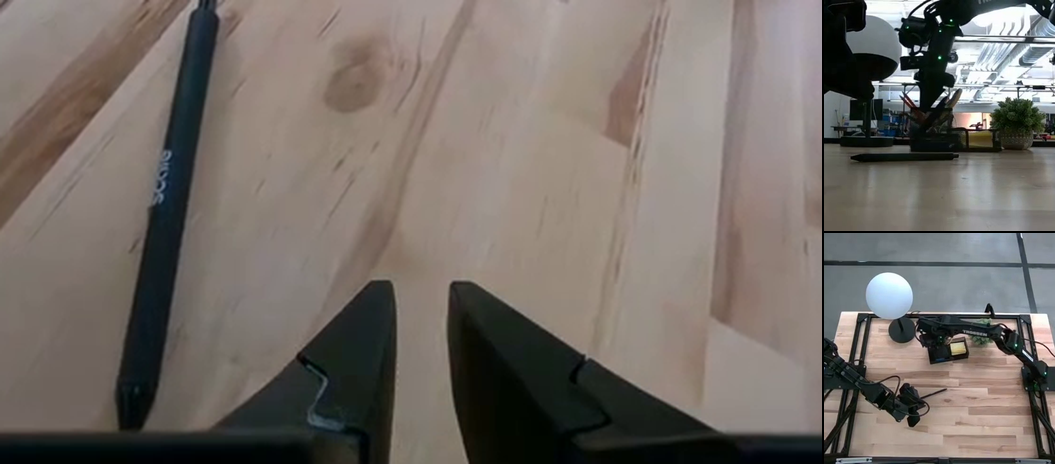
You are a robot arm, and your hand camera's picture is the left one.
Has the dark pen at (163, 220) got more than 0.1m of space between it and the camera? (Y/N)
Y
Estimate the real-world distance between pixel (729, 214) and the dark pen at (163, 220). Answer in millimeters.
approx. 224mm
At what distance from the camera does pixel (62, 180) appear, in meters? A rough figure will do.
approx. 0.17m
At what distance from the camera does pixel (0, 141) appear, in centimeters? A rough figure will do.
approx. 17cm
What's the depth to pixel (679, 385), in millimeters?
approx. 217mm
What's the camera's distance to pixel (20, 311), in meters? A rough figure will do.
approx. 0.15m
